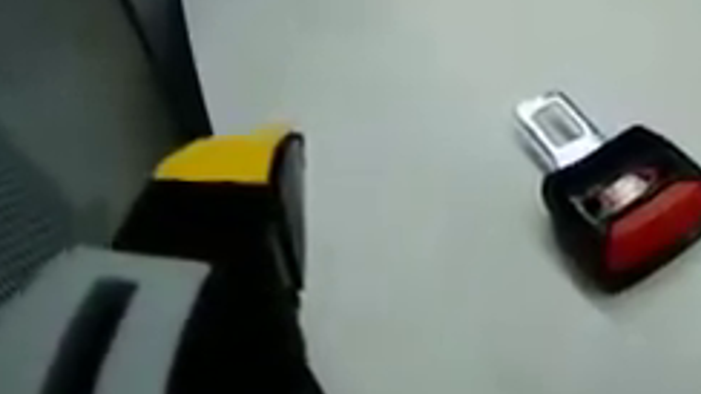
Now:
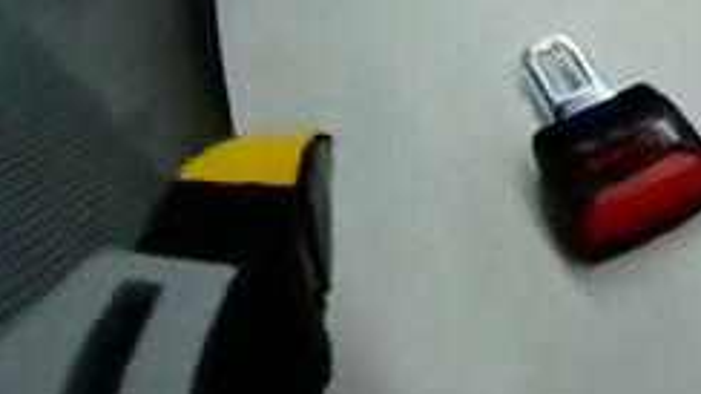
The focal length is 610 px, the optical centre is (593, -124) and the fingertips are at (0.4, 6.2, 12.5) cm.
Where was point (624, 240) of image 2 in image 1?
[640, 268]
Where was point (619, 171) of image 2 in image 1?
[628, 204]
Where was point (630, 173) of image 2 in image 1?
[639, 206]
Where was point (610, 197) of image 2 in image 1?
[623, 229]
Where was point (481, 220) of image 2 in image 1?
[499, 264]
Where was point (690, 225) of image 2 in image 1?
[697, 249]
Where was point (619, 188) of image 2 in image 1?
[630, 220]
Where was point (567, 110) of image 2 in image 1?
[568, 158]
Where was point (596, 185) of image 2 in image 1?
[609, 220]
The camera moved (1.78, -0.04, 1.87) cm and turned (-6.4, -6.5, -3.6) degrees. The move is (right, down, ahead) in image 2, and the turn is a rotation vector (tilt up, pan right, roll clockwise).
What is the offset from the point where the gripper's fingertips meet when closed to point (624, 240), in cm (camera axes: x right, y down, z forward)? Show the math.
Same point in image 1: (640, 268)
Lens distortion: significant, but it mostly cancels in the depth
Corrected for the turn = (640, 268) rotated by (6.4, 6.5, 3.6) degrees = (684, 186)
Disparity in x = 684 - 624 = 60 px
Pixels from centre = 684 - 593 = 91 px
Depth = (focal length · move right - pixels from centre · move ahead) / disparity = (610 · 1.78 - 91 · 1.87) / 60 = (1085.8 - 170.17) / 60 = 915.63 / 60 = 15.3 cm
Right of the camera ≈ 0.9 cm
Down from the camera ≈ 10.4 cm
Offset = (right, down, depth) - fingertips = (0.9, 10.4, 15.3) - (0.4, 6.2, 12.5) = (0.5, 4.2, 2.8) cm
Would closing now pinch that exact spot? no
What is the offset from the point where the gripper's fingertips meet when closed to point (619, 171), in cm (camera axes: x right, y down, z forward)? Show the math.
Same point in image 1: (628, 204)
Lens distortion: significant, but it mostly cancels in the depth
Corrected for the turn = (628, 204) rotated by (6.4, 6.5, 3.6) degrees = (677, 127)
Disparity in x = 677 - 619 = 58 px
Pixels from centre = 677 - 593 = 84 px
Depth = (focal length · move right - pixels from centre · move ahead) / disparity = (610 · 1.78 - 84 · 1.87) / 58 = (1085.8 - 157.08) / 58 = 928.72 / 58 = 16.0 cm
Right of the camera ≈ 0.7 cm
Down from the camera ≈ 8.4 cm
Offset = (right, down, depth) - fingertips = (0.7, 8.4, 16.0) - (0.4, 6.2, 12.5) = (0.3, 2.2, 3.5) cm
Would closing now pinch that exact spot? no
